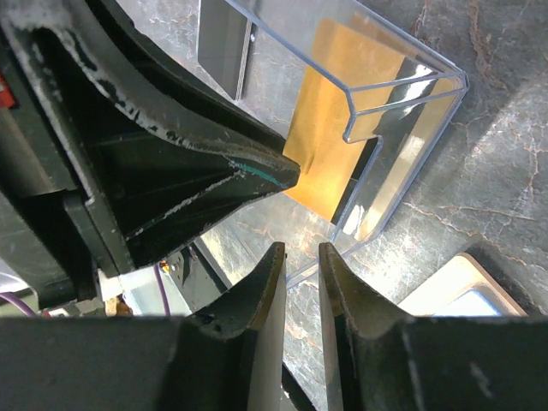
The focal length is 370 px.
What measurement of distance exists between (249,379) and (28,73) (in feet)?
0.21

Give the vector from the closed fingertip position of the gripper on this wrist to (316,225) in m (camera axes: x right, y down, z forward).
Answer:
(0.014, -0.005, 0.077)

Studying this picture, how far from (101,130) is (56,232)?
0.115 feet

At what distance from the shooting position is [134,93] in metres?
0.09

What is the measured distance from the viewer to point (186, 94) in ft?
0.43

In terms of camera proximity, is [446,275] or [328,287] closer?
[328,287]

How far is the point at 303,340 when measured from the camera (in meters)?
0.28

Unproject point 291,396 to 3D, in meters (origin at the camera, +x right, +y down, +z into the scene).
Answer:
(0.017, 0.176, 0.339)

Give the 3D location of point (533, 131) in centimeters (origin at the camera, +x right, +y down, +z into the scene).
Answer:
(8.4, -2.4, 11.3)

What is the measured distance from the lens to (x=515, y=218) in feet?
0.41

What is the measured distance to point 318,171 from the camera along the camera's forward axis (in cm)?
17.2

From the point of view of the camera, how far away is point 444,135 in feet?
0.46

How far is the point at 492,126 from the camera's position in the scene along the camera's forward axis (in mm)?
123

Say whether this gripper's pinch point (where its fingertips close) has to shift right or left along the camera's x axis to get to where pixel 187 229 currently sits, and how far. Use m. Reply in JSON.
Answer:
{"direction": "left", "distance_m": 0.046}

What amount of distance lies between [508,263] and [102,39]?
0.481 feet

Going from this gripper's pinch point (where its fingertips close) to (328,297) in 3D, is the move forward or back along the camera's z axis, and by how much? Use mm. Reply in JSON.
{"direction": "back", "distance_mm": 61}

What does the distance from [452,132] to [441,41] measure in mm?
33

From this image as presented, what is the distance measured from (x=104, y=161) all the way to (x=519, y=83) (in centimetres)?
13.0

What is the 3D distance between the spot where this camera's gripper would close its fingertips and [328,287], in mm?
55

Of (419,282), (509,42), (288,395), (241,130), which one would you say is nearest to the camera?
(509,42)

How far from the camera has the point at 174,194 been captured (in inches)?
5.26

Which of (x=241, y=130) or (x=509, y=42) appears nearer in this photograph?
(x=509, y=42)

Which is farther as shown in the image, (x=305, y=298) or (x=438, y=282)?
(x=305, y=298)

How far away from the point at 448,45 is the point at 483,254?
8.1 cm

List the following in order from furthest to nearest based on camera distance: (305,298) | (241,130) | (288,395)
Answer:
(288,395) → (305,298) → (241,130)

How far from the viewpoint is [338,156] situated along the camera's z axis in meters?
0.16

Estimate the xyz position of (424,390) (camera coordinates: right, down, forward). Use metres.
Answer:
(0.012, 0.015, 0.029)
